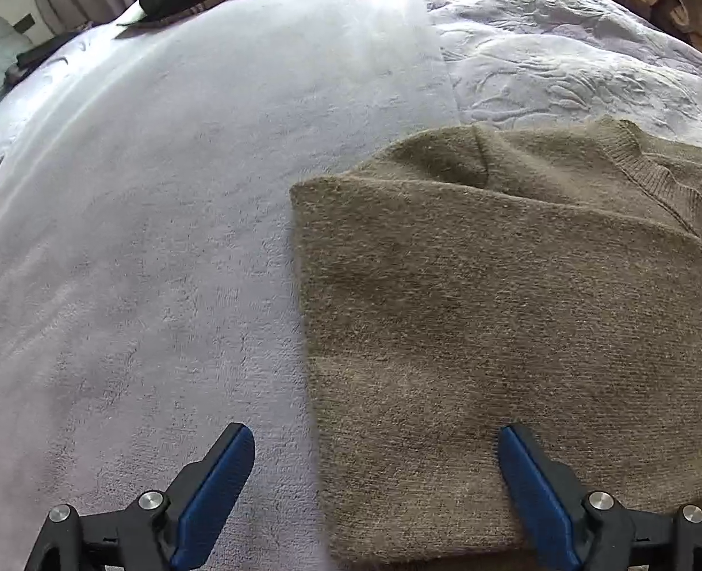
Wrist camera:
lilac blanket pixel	(141, 282)
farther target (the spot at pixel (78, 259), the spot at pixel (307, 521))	the spot at pixel (78, 259)
